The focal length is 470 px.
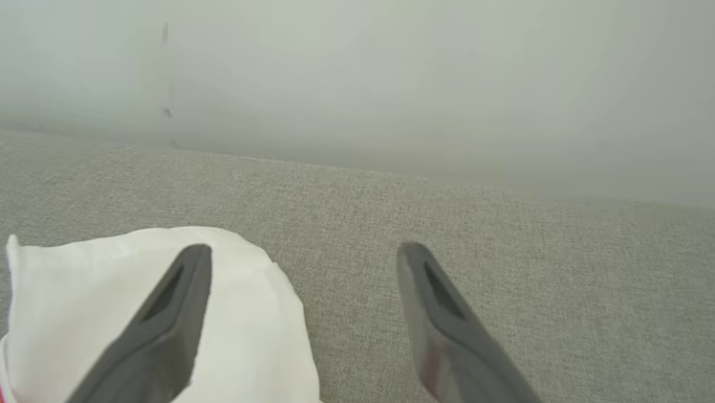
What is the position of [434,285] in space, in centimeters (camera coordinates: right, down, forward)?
(1.5, 1.7, 9.6)

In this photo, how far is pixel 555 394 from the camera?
0.666ft

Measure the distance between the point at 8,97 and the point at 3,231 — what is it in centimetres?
32.4

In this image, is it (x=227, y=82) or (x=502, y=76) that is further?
(x=227, y=82)

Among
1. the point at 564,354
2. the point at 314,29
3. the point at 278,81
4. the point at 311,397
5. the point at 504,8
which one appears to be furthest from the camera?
the point at 278,81

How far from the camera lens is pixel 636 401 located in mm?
203

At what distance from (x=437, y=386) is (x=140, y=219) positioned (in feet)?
0.78

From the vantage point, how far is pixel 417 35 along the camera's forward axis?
1.185 feet

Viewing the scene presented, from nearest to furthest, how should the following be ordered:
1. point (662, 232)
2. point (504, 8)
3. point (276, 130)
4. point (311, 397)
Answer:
point (311, 397) < point (662, 232) < point (504, 8) < point (276, 130)

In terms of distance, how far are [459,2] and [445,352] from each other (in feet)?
1.01

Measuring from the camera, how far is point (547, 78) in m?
0.37

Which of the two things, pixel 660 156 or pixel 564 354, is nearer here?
pixel 564 354

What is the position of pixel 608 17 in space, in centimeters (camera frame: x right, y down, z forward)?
(16.7, -12.3, 32.7)

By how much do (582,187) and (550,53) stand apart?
0.15m

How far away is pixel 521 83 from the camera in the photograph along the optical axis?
0.38 metres

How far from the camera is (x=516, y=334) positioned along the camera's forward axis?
222 millimetres

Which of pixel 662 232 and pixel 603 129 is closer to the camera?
pixel 662 232

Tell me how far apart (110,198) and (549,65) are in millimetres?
321

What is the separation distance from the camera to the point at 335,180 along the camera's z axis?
0.30 meters

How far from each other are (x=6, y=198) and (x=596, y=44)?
409 mm

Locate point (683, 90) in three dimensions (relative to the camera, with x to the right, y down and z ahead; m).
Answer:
(0.237, -0.081, 0.358)

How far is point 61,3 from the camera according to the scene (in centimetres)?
39.1

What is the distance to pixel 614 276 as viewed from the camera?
24.9cm
